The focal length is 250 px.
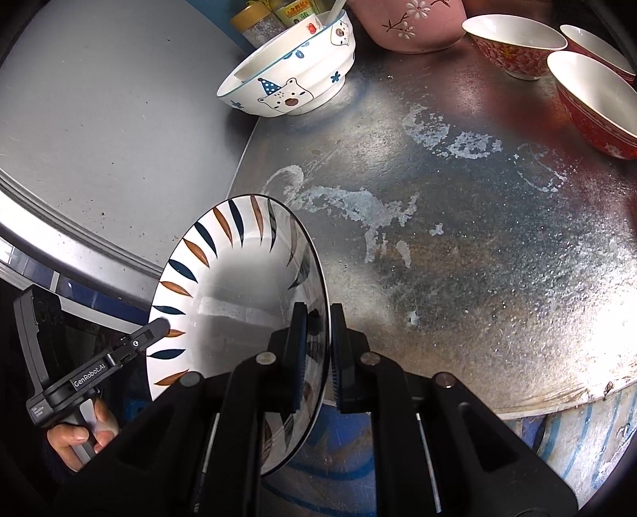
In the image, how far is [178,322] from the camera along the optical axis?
0.200 meters

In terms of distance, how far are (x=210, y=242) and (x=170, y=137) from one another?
20.5 centimetres

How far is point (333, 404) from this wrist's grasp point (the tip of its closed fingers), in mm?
57

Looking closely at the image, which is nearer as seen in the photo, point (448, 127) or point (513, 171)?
point (513, 171)

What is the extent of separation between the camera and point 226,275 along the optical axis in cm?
19.6

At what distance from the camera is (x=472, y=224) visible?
4.85 inches

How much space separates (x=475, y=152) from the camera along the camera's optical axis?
0.447ft

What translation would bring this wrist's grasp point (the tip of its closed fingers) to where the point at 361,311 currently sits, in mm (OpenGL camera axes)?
(27, 1, -15)

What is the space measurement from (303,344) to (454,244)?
10.2cm

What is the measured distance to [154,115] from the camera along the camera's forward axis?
25.0 cm

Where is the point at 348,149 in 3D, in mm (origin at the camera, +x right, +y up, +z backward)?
(31, 93, -206)

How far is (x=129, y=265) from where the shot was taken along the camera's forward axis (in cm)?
23.1

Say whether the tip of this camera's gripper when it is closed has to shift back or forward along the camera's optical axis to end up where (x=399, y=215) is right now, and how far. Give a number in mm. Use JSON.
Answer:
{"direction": "forward", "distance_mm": 25}

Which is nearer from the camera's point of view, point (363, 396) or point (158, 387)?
point (363, 396)

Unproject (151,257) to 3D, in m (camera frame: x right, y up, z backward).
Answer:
(-0.203, -0.007, -0.255)

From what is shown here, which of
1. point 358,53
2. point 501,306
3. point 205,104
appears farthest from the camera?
point 205,104

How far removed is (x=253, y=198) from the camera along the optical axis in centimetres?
16.5

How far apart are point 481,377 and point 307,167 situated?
0.219 meters

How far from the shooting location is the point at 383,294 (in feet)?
0.461

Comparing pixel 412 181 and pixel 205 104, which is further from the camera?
pixel 205 104

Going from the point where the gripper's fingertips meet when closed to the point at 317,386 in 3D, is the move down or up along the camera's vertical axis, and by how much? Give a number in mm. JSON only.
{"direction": "down", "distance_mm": 20}

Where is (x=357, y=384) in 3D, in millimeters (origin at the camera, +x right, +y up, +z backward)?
(14, -42, -69)

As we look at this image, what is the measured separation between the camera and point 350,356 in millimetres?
79

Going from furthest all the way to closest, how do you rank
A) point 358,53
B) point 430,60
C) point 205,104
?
point 205,104 → point 358,53 → point 430,60

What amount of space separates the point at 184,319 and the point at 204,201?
0.190m

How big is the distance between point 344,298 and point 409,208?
0.240 ft

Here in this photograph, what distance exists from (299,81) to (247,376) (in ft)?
0.810
